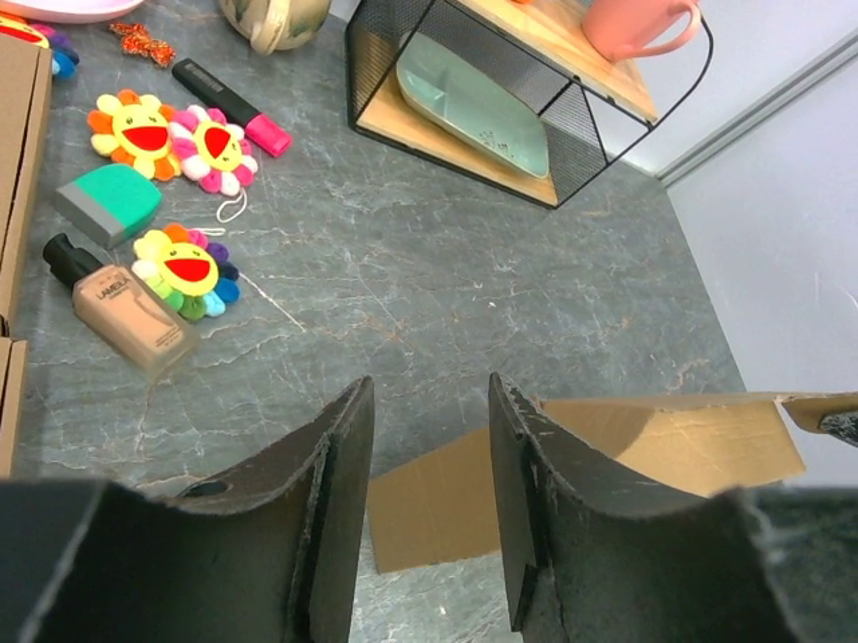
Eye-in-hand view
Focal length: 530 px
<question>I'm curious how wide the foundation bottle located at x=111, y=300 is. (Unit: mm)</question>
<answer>40 mm</answer>
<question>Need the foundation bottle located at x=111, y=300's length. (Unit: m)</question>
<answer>0.099 m</answer>
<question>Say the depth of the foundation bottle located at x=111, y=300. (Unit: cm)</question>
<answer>29.9 cm</answer>
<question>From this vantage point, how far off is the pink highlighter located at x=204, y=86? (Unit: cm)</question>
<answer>43.0 cm</answer>
